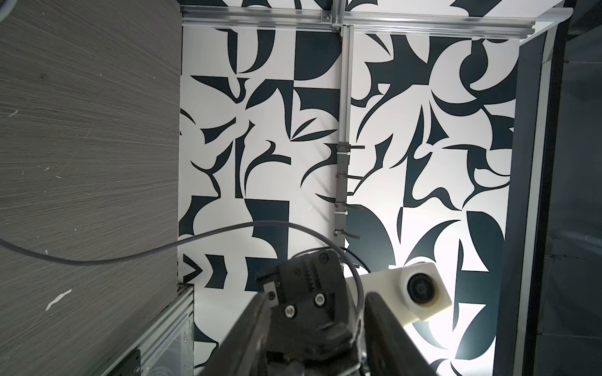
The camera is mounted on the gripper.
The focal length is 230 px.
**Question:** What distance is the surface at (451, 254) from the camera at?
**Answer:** 0.668 metres

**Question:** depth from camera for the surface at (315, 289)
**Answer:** 0.169 metres

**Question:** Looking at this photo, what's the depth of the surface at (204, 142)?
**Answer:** 0.702 metres

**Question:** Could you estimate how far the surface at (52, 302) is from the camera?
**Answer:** 0.364 metres

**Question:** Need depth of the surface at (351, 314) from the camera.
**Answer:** 0.133 metres

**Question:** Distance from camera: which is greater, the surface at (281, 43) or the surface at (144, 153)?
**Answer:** the surface at (281, 43)

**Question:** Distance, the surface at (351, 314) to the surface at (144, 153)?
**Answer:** 0.549 metres

